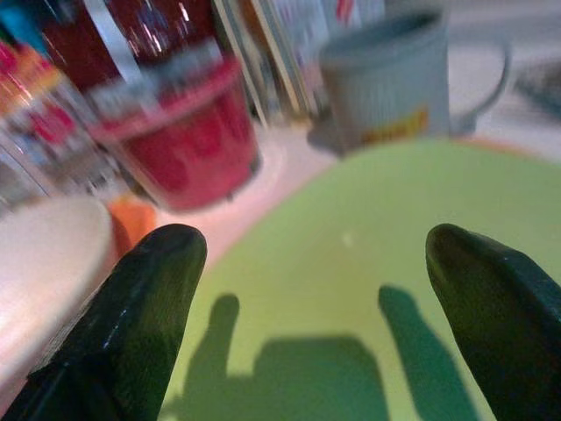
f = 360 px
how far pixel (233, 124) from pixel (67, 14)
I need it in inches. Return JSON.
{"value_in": 7.6}

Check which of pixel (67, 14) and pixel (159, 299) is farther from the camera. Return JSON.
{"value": "pixel (67, 14)"}

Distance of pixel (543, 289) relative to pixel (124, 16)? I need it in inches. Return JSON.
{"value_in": 14.1}

